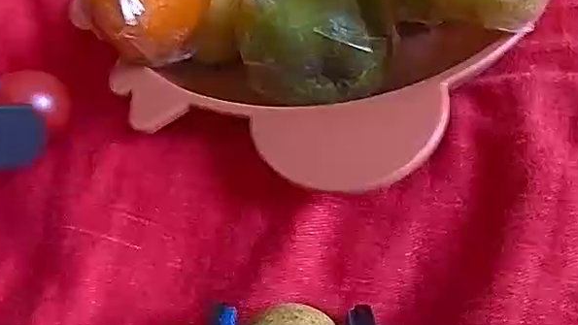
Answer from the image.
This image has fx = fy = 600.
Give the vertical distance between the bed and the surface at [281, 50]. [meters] Its height is 0.018 m.
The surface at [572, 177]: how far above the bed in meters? It's 0.000 m up.
